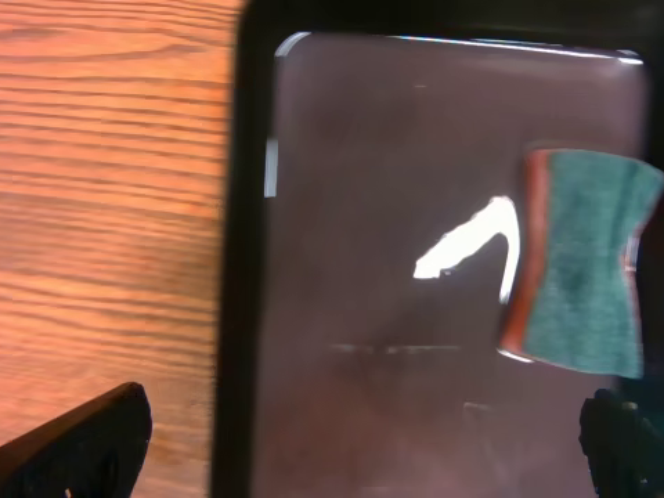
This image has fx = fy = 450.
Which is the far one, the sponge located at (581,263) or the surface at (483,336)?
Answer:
the surface at (483,336)
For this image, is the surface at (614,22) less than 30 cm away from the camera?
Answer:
yes
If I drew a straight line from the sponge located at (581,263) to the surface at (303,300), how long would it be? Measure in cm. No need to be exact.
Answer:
roughly 12 cm
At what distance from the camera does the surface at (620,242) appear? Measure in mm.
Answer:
roughly 173 mm
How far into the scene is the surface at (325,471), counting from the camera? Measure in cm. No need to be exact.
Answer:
roughly 22 cm
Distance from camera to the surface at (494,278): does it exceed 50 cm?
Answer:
no
